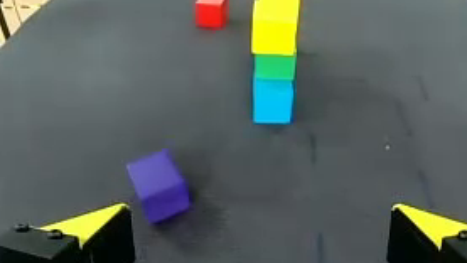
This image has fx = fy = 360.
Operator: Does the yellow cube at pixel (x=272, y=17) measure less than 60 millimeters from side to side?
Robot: Yes.
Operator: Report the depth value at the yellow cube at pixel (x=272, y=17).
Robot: 240 millimeters.
